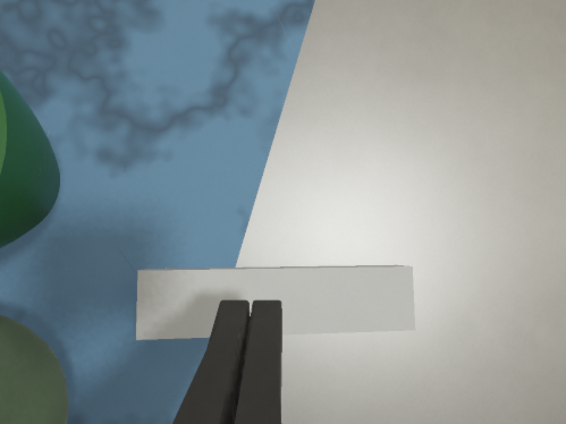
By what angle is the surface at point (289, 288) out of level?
0 degrees
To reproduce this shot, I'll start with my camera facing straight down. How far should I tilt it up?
9 degrees
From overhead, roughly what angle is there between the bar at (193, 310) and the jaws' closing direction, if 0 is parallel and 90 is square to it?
0 degrees
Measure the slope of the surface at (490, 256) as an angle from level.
0 degrees
